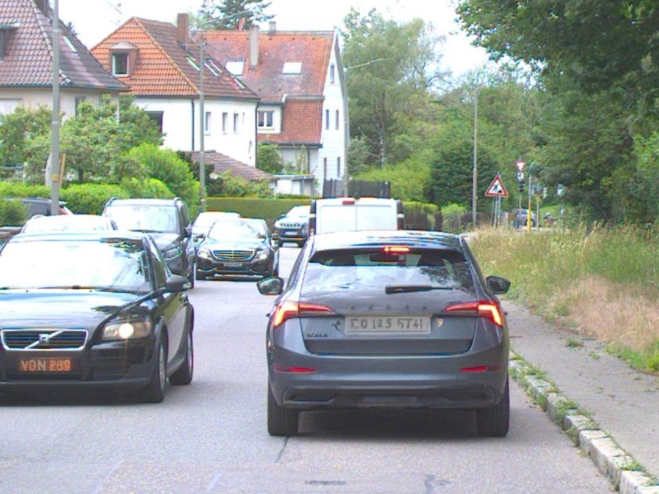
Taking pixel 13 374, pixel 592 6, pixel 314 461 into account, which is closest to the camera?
pixel 314 461

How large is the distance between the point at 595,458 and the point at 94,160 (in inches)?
2410

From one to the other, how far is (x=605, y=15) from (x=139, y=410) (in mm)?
13674

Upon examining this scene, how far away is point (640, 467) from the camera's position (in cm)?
1601

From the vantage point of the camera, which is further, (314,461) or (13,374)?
(13,374)

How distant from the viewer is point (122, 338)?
71.9 ft

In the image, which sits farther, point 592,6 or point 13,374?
point 592,6

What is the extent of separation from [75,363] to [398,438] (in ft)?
11.3

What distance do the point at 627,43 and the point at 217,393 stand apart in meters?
12.7

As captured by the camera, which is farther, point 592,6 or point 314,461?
point 592,6

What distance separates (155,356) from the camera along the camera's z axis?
21942mm

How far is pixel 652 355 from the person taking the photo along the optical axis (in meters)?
28.0

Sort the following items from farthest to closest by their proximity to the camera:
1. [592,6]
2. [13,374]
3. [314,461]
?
[592,6]
[13,374]
[314,461]

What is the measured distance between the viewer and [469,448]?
18705mm

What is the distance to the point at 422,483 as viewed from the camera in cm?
1613

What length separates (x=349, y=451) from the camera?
1833cm

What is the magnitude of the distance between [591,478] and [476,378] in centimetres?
161

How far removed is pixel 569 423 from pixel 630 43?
49.3ft

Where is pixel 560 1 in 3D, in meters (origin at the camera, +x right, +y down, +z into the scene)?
(3.03, -3.21, 35.60)

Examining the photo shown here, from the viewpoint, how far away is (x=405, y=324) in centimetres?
1802

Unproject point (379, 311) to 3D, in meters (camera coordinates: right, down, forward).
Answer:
(0.33, 0.43, 18.07)

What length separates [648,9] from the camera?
125ft

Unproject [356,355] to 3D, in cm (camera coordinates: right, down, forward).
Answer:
(18, 72, 1814)
